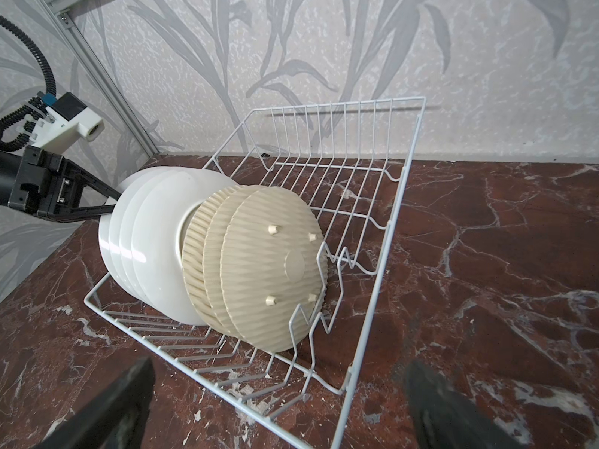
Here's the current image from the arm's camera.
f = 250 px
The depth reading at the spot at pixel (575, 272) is 32.2 centimetres.
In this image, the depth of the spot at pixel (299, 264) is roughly 26.7 centimetres.
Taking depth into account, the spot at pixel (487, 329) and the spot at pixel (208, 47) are 66.2 centimetres apart.
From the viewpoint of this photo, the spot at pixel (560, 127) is 43.5 centimetres away.
